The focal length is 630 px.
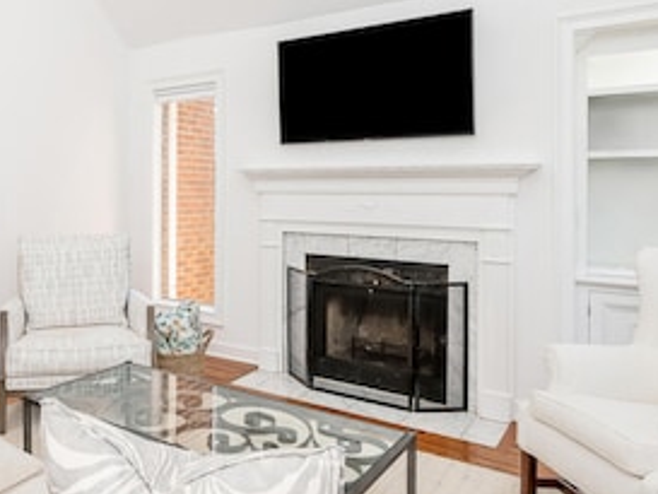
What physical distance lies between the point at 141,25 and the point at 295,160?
1581 millimetres

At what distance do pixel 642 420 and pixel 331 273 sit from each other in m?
1.97

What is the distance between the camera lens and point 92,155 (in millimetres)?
4397

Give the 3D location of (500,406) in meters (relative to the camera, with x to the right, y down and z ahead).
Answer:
(0.83, 0.82, 3.79)

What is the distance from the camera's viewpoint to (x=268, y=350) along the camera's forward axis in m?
4.36

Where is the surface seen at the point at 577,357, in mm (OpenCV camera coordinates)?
(882, 400, 2762)

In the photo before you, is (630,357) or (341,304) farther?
(341,304)

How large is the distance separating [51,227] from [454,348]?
2.66 m

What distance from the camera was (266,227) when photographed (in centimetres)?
430

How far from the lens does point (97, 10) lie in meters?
4.33

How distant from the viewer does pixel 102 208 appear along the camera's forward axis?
4.52 m

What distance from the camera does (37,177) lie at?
3.95m

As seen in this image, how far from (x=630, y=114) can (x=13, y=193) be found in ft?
11.8

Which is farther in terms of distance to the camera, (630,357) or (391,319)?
(391,319)

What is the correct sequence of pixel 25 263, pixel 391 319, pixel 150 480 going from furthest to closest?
pixel 391 319 > pixel 25 263 > pixel 150 480

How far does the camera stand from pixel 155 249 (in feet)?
15.8

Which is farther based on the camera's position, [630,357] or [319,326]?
[319,326]

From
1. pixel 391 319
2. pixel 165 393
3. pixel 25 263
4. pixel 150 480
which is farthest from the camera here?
pixel 391 319

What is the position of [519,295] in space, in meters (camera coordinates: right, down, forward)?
(0.94, 0.23, 3.75)

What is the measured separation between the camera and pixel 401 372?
396cm

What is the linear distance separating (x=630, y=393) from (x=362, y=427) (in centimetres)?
106

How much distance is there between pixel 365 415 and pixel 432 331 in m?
0.64

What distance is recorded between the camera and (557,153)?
3593 millimetres
